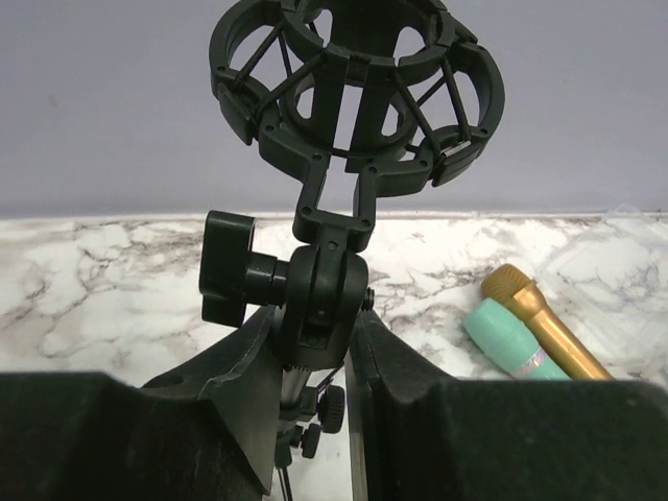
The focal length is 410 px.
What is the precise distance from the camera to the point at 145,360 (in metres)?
0.330

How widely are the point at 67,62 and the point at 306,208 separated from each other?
0.852 ft

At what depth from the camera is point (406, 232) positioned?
45.5cm

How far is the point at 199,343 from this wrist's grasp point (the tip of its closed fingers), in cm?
23.2

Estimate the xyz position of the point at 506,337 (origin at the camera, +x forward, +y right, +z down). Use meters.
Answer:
(0.362, 0.151, 0.073)

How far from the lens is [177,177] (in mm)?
379

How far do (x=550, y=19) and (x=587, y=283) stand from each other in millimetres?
294

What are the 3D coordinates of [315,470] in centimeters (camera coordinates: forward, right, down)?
(31.1, -1.6, 16.5)

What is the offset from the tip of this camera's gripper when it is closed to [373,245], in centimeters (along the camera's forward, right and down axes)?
(28.6, 4.5, -2.9)

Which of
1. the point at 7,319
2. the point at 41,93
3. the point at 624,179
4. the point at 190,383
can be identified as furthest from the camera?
the point at 624,179

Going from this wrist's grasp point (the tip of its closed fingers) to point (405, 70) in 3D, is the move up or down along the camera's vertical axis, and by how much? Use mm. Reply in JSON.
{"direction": "up", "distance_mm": 79}

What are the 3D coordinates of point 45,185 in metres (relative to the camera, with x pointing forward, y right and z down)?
(0.361, -0.260, -0.063)

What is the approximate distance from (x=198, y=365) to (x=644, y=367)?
0.490 m

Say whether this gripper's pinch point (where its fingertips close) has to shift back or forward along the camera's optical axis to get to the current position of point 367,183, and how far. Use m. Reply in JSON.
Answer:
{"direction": "back", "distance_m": 0.021}

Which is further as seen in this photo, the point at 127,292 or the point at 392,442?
the point at 127,292

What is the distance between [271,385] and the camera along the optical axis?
110mm

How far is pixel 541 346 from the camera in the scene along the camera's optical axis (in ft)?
1.256

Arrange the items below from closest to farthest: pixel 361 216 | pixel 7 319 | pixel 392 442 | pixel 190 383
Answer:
pixel 392 442, pixel 190 383, pixel 361 216, pixel 7 319

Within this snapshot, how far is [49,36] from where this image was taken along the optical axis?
0.847ft

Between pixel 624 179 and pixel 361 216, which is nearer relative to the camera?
pixel 361 216

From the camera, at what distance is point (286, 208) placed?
0.439 m

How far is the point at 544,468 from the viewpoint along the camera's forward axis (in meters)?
0.030

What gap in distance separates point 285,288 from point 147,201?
34.1 cm

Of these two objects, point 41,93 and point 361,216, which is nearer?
point 361,216

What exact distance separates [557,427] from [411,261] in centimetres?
40.8

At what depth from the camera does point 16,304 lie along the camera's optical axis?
1.095ft

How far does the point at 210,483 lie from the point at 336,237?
6.8 centimetres
